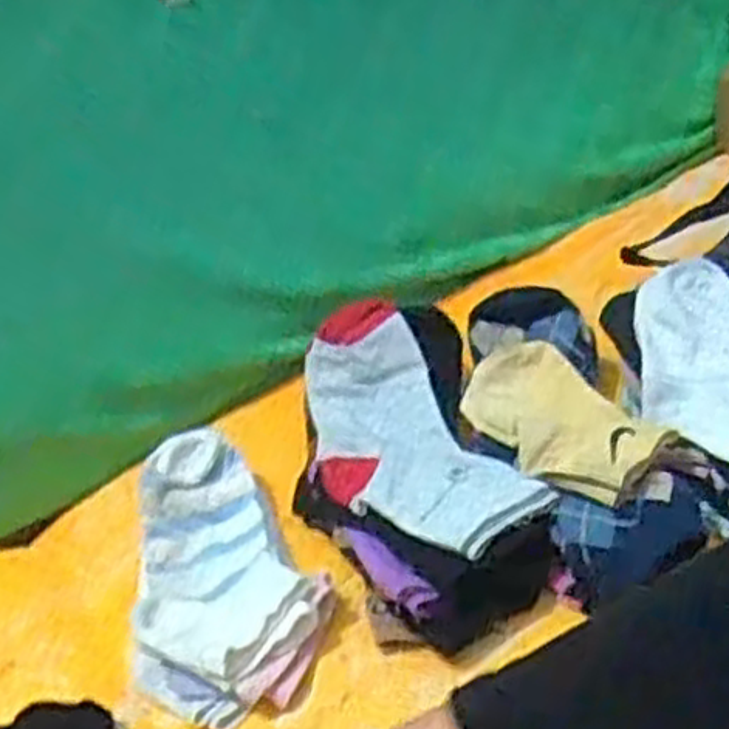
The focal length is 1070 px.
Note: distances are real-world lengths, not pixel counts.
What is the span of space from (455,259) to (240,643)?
17.58 inches

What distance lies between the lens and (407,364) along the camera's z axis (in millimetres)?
769

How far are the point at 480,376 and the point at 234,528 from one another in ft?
0.655

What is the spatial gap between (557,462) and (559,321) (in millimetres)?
154

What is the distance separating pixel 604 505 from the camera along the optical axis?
638 mm

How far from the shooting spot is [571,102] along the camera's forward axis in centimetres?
106.6

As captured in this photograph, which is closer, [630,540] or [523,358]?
[630,540]

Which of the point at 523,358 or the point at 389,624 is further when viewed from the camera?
the point at 523,358

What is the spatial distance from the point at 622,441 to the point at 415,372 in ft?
0.571

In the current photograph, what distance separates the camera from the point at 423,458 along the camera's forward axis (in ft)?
2.276

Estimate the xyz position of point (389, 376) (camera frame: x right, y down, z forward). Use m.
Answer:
(0.019, 0.009, 0.769)

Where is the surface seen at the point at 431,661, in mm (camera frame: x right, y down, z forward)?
(40, 174, 629)

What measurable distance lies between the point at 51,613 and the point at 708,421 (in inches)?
17.20

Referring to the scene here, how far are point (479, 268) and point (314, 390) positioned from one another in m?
0.230

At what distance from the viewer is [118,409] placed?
0.826 m

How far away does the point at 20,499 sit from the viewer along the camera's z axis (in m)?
0.812

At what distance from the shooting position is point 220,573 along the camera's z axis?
2.252 ft

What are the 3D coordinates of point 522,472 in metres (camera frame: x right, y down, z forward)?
(0.099, 0.068, 0.665)

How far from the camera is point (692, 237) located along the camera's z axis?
2.875 ft

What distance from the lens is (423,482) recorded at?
2.215 feet
